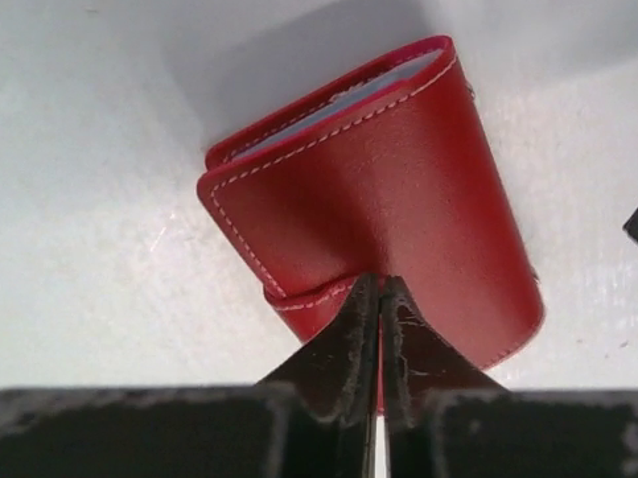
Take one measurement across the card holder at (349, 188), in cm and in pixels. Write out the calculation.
True span ≈ 6.9 cm
Opposite edges: (257, 275), (501, 186)
Apparent span = √((501 - 257)² + (275 - 186)²) = 260 px
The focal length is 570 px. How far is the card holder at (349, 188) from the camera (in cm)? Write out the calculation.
Distance from the camera = focal length × true span / apparent span = 570 × 6.9 / 260 = 15.1 cm
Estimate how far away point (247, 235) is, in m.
0.144
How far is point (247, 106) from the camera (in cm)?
15.5
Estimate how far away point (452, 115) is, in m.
0.138
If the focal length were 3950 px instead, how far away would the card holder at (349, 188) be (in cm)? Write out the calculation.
Distance from the camera = focal length × true span / apparent span = 3950 × 6.9 / 260 = 104.8 cm
